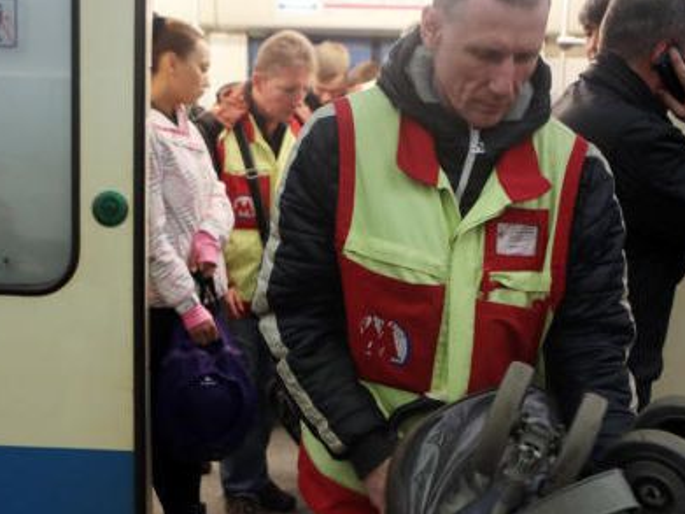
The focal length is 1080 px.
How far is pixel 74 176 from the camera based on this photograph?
280 centimetres

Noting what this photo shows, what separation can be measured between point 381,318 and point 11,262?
142cm

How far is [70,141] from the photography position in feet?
9.25

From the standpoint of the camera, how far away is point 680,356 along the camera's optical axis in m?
2.83

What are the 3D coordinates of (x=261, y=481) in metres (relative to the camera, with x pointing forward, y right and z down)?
(4.35, -0.33, 0.91)

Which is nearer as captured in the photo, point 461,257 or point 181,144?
point 461,257

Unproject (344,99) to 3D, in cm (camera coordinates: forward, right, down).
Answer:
(194, 0, -28)

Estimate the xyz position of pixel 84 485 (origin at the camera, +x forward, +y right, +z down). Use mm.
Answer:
(2875, -699, 617)

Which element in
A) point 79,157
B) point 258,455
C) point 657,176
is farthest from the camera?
point 258,455

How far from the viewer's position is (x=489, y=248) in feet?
5.96

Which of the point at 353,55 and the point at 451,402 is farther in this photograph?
the point at 353,55

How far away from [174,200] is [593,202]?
188cm

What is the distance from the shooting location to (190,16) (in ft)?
25.6

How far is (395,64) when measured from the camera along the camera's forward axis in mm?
1921

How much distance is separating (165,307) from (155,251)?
22 centimetres

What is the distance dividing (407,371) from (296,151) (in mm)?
427

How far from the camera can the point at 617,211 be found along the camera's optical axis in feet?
6.32

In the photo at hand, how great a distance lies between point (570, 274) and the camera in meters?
1.90

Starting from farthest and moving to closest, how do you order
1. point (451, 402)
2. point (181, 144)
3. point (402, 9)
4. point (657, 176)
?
1. point (402, 9)
2. point (181, 144)
3. point (657, 176)
4. point (451, 402)

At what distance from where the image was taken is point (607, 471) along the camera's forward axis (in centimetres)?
153

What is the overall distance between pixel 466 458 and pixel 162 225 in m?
1.87

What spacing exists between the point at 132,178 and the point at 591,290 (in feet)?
4.43
